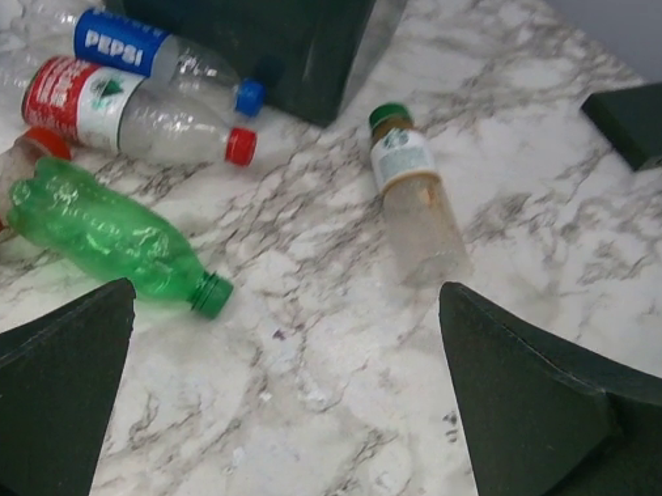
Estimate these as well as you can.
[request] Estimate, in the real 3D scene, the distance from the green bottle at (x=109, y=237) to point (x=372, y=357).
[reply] about 20.4 cm
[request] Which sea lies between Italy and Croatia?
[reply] The Adriatic Sea lies between Italy and Croatia.
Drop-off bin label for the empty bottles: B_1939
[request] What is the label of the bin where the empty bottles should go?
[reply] The empty bottles should go in the bin labelled B_1939.
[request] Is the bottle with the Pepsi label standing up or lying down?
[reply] Lying on its side
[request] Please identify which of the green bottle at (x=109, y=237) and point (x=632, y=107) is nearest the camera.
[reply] the green bottle at (x=109, y=237)
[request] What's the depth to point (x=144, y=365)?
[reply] about 34.6 cm
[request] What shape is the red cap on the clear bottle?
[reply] A short cylinder
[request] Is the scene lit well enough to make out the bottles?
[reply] Yes
